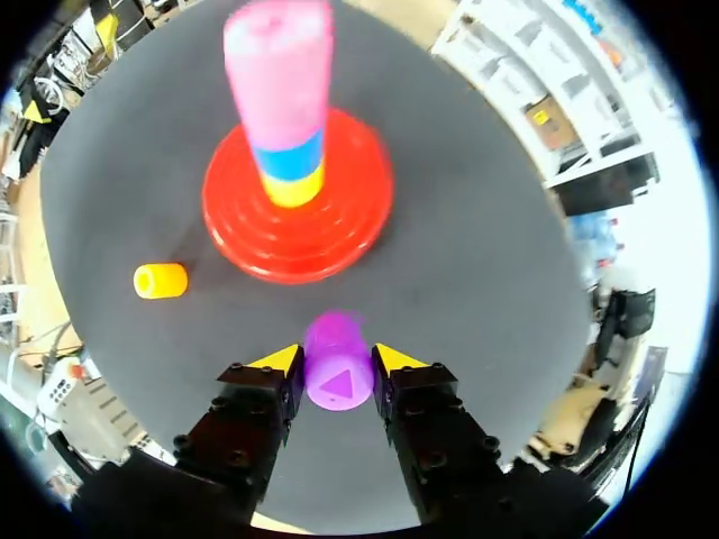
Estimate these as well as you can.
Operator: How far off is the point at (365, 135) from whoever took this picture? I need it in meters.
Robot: 0.201m
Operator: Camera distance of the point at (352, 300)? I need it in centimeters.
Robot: 21.6cm
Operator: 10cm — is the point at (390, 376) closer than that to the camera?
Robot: yes
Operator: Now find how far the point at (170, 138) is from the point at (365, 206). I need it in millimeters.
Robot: 242mm
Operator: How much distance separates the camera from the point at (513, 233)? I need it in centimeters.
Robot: 24.4cm
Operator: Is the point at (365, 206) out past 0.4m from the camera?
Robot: no
